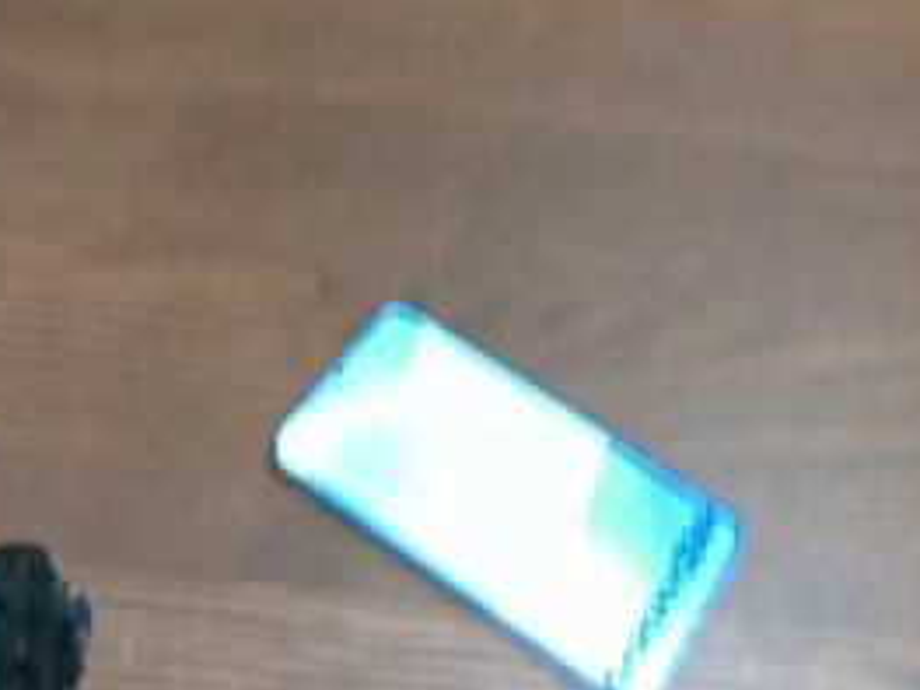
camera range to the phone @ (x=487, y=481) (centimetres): 40.0
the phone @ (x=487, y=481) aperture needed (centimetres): 7.4
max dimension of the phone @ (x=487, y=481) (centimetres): 15.9
